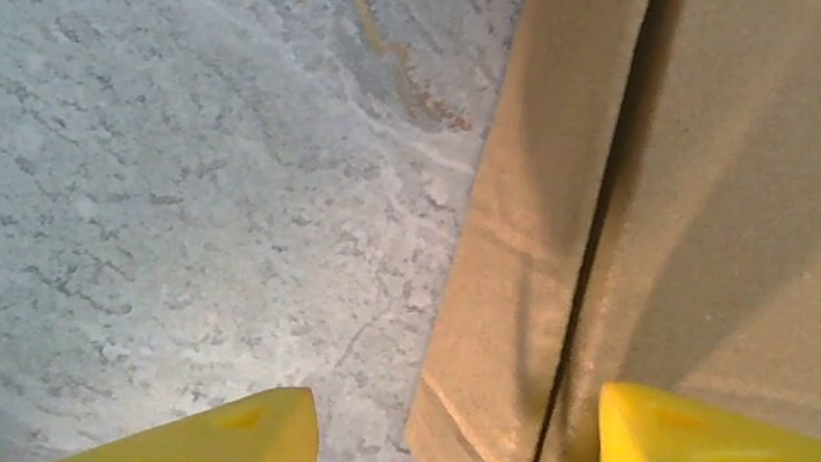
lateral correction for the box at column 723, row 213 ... right by 4.0 cm
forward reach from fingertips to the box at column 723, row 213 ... 1.8 cm
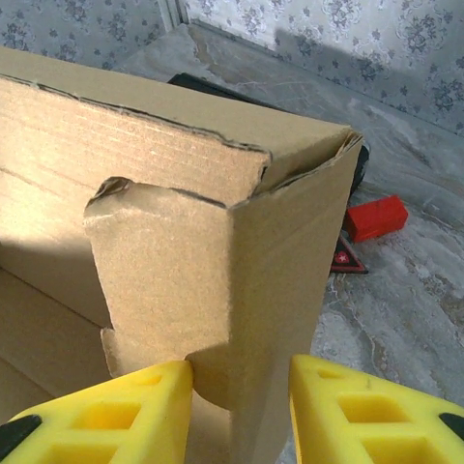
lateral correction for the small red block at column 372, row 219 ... right by 15.0 cm
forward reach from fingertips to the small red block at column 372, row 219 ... 30.7 cm
